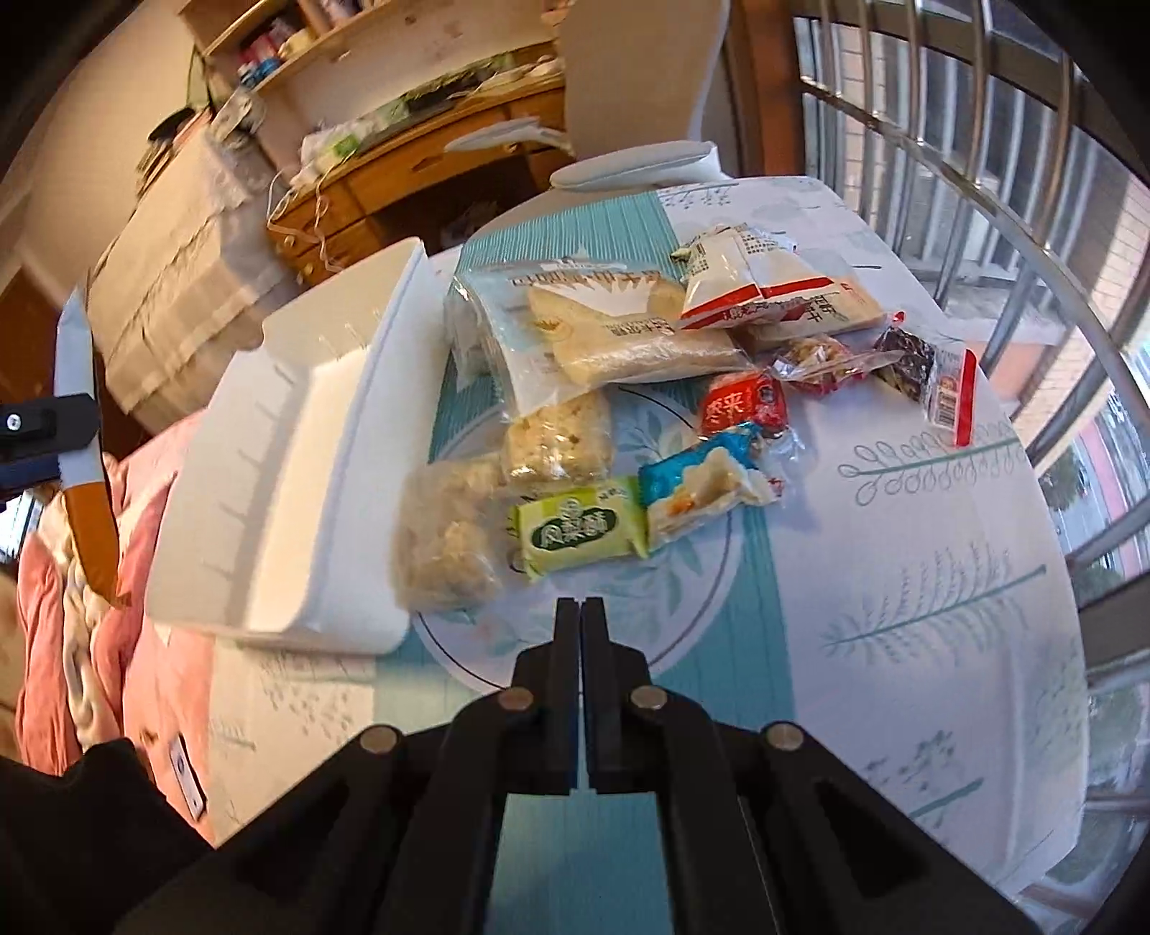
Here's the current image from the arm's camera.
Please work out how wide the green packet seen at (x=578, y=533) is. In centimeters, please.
about 4.1 cm
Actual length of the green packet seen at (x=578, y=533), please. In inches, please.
about 2.6 in
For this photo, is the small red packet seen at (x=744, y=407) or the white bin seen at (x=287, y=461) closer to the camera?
the small red packet
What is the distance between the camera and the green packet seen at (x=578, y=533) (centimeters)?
about 21.9 cm
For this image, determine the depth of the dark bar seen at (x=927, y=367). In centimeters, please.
about 20.4 cm
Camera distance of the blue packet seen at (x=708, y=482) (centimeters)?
about 19.3 cm
